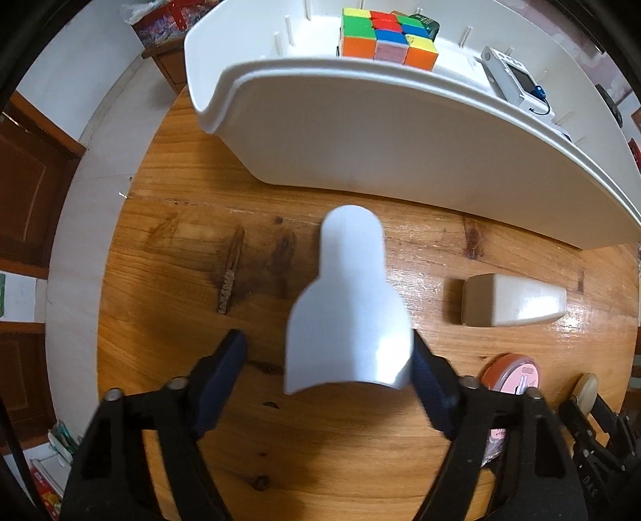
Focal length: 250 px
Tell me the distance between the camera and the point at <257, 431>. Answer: Around 0.111 m.
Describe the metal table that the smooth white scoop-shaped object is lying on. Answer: The table isn't metal; it is made of wood, with visible grain and knots.
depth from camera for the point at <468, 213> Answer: Around 0.129 m.
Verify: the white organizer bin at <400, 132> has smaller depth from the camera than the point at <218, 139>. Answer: Yes.
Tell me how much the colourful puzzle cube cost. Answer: I can't tell what the puzzle cube cost from a photo.
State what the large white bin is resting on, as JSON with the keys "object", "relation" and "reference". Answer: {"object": "large white bin", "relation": "on", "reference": "wooden table"}
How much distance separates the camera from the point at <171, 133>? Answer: Around 0.140 m.
